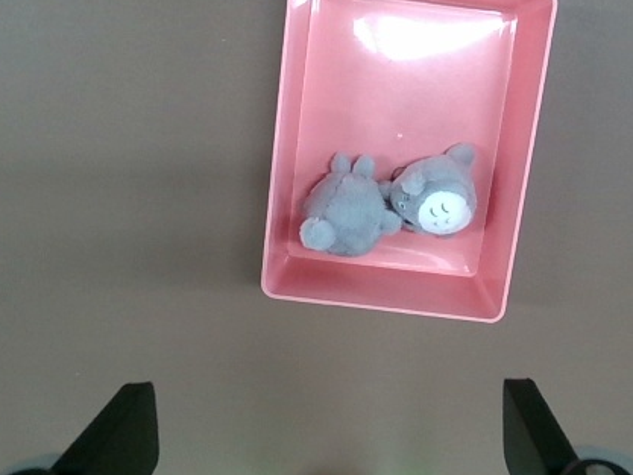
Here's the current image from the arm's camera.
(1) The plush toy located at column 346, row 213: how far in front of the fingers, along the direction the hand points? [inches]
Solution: Something like 17.0 in.
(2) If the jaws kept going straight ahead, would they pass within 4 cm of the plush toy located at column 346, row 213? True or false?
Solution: True
